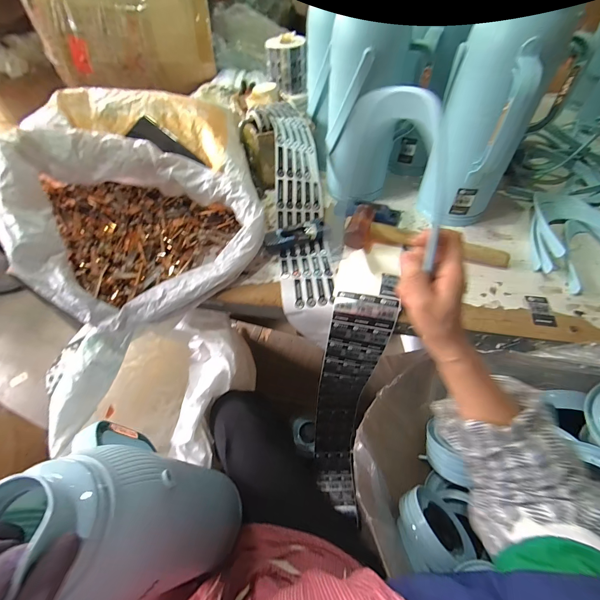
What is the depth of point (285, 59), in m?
0.729
